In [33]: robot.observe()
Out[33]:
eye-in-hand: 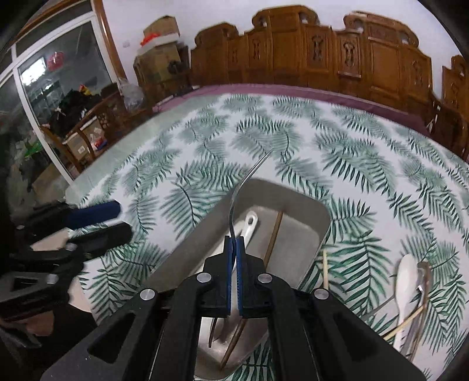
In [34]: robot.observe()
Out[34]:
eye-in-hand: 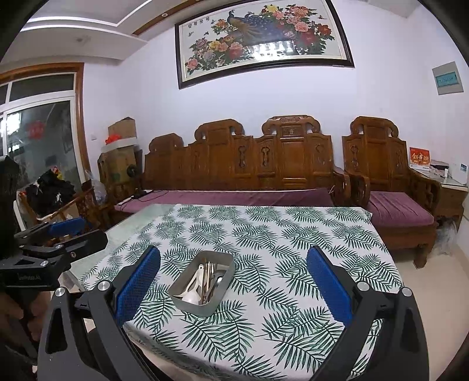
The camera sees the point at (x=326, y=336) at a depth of 26.4 centimetres.
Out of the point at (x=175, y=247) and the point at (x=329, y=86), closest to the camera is the point at (x=175, y=247).
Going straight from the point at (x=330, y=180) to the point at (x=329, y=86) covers 85.6 centimetres.
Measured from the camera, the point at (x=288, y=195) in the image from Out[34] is 139.5 centimetres away.
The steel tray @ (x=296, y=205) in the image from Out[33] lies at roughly 20.9 centimetres from the camera.
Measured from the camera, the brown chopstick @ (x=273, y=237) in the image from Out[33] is 22.0 centimetres away.
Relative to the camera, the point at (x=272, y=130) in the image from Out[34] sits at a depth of 152.3 centimetres.
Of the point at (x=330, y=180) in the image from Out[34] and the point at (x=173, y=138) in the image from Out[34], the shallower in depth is the point at (x=330, y=180) in the image from Out[34].
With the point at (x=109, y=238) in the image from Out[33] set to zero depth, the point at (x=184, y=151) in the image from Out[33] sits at 32.4 centimetres.
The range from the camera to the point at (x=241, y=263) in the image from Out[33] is 9.4 centimetres.
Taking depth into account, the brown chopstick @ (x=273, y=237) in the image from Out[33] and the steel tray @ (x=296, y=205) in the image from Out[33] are 5.0 centimetres apart.
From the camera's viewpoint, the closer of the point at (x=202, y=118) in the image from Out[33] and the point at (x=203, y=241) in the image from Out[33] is the point at (x=203, y=241) in the image from Out[33].
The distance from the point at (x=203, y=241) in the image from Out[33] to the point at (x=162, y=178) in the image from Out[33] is 21.7 centimetres.
